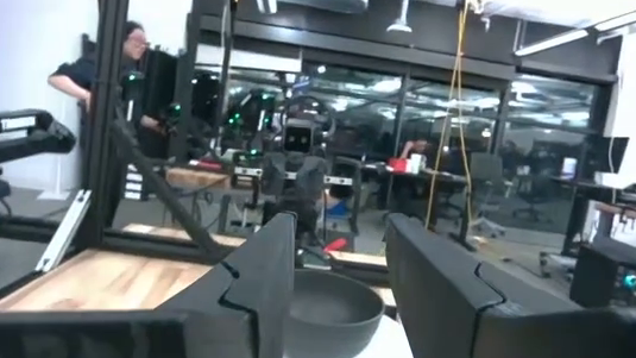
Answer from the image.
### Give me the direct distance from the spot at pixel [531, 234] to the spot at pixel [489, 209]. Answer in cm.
60.6 centimeters.

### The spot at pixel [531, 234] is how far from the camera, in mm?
4622 millimeters.

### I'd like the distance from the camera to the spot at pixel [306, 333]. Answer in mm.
396 millimeters.

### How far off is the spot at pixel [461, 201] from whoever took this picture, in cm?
445.1 centimeters.

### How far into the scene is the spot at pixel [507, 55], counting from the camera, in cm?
437.4 centimeters.

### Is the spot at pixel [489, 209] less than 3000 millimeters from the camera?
No.

